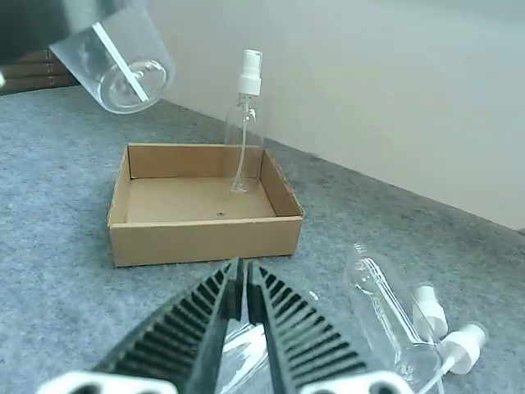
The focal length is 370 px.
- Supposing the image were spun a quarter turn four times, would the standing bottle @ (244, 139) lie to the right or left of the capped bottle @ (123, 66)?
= right
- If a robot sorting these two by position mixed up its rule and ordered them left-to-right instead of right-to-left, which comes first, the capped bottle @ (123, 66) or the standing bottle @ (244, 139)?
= the capped bottle
